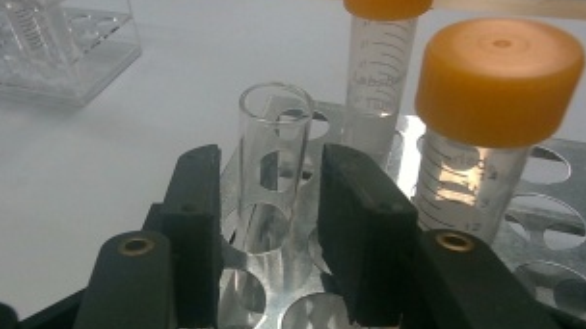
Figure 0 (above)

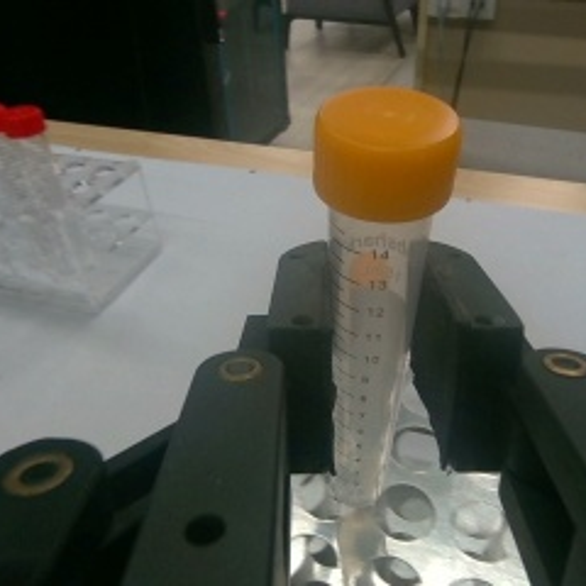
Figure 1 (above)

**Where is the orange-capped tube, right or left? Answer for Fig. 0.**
right

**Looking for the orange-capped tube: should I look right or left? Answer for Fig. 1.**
right

